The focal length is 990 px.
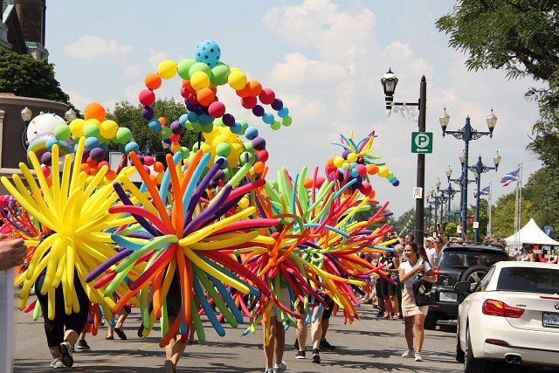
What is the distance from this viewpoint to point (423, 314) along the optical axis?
1435 cm

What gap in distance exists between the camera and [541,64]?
22578 millimetres

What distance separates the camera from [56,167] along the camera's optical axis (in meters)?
10.9

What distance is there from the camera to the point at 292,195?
13578 mm

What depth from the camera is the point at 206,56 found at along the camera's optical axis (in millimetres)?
15555

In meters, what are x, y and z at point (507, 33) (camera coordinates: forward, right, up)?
(21.88, 5.03, 3.38)

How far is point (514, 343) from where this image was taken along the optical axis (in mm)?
10992

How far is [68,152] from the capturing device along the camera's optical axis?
639 inches

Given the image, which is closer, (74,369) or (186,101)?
(74,369)

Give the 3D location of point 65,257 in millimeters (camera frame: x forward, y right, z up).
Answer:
(11039, -2391, -789)

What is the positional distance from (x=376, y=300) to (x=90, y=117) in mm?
16519

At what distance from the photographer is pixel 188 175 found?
32.4 ft

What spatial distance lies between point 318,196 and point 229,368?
9.26ft

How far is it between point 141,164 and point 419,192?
15216mm

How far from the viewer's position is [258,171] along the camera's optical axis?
14578 millimetres

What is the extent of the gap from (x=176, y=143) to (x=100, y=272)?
24.3 ft

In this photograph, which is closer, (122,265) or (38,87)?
(122,265)

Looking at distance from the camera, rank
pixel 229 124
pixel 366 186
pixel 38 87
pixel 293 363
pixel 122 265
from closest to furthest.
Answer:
pixel 122 265, pixel 293 363, pixel 229 124, pixel 366 186, pixel 38 87

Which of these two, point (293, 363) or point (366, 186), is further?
point (366, 186)

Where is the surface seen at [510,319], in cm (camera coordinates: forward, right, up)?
(1108, 258, -149)

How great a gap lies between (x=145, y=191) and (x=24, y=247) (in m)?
5.68

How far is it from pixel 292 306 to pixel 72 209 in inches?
124

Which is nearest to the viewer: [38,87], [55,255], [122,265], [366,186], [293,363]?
[122,265]
